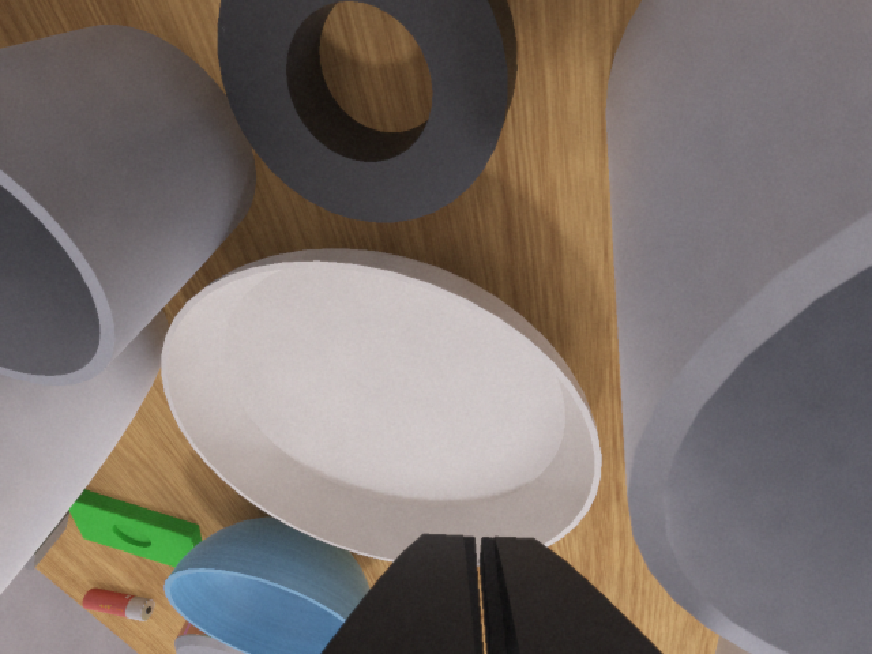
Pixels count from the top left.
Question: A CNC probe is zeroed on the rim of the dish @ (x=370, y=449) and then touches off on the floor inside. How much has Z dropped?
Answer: 2 cm.

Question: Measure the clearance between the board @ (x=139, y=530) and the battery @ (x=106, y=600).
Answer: 9 cm.

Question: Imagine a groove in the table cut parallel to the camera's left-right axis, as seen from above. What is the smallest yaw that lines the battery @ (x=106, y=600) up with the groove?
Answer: 5 degrees.

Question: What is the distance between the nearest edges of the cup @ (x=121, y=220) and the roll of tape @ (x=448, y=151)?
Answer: 1 cm.

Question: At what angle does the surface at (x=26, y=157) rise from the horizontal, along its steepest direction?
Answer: 89 degrees.

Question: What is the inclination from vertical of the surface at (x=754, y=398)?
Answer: 0 degrees.

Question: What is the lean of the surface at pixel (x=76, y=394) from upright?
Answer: 4 degrees.

